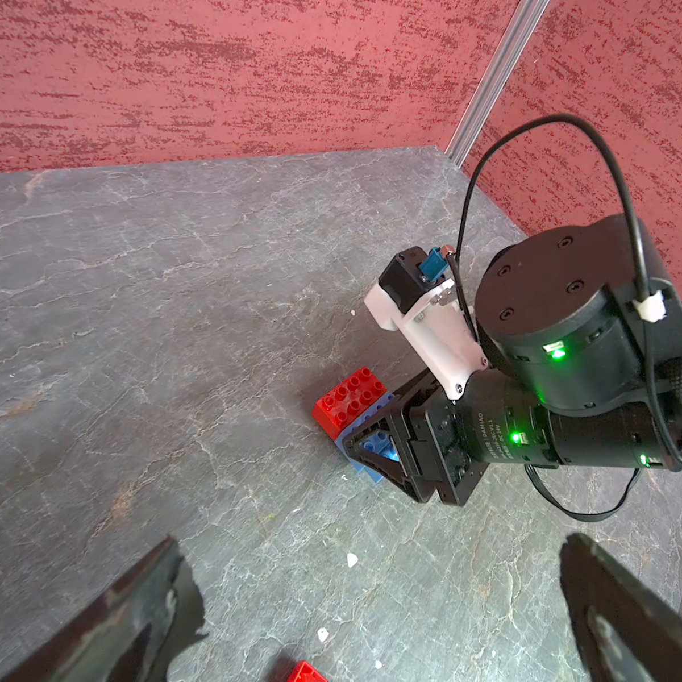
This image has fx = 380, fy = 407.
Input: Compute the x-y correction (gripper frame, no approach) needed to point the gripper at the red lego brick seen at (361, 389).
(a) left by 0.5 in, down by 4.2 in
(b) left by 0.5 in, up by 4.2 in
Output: (a)
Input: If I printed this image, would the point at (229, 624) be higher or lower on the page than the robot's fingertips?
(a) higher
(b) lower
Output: (b)
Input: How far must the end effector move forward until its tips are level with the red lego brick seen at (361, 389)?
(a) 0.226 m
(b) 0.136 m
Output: (a)
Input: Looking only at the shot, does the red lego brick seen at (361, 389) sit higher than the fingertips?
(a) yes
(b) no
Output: (a)
